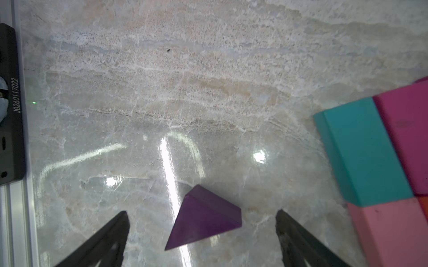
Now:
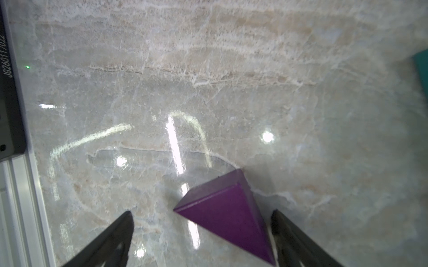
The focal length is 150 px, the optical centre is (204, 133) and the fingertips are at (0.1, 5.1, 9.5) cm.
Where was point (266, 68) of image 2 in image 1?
[221, 118]
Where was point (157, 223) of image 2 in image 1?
[137, 242]
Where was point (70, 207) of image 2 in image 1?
[60, 229]
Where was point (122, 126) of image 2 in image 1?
[112, 157]
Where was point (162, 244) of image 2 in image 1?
[140, 261]
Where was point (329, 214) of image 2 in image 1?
[269, 230]
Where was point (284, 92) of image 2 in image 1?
[234, 136]
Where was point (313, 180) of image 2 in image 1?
[256, 203]
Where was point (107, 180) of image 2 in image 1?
[96, 203]
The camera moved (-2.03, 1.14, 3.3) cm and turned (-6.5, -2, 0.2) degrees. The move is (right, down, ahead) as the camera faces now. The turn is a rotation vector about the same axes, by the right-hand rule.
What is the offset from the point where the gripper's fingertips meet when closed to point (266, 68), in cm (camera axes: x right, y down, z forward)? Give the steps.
Match in image 1: (221, 118)
Lens distortion: small
Without the rotation = (221, 118) rotated by (6.5, 2, -0.2) degrees = (227, 100)
Disparity in x = 227 - 266 = -39 px
Pixels from centre = 227 - 204 = 23 px
Depth = (focal length · move right - pixels from centre · move ahead) / disparity = (150 · (-2.03) - 23 · 3.3) / (-39) = (-304.5 - 75.9) / (-39) = -380.4 / (-39) = 9.8 cm
Right of the camera ≈ 4.0 cm
Down from the camera ≈ -4.0 cm
From the fingertips = (right, down, depth) - fingertips = (4.0, -4.0, 9.8) - (0.1, 5.1, 9.5) = (3.9, -9.1, 0.3) cm
Is that point where the fingertips would close? no
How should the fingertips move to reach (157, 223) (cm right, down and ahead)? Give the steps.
Match in image 1: (137, 242)
Lens distortion: small
Without the rotation = (137, 242) rotated by (6.5, 2, -0.2) degrees = (148, 217)
Disparity in x = 148 - 157 = -9 px, too small to triangulate
Estimated depth ≈ 12.0 cm
Right of the camera ≈ -3.8 cm
Down from the camera ≈ 6.7 cm
From the fingertips = (right, down, depth) - fingertips = (-3.8, 6.7, 12.0) - (0.1, 5.1, 9.5) = (-3.9, 1.6, 2.5) cm
Is that point where the fingertips would close? no
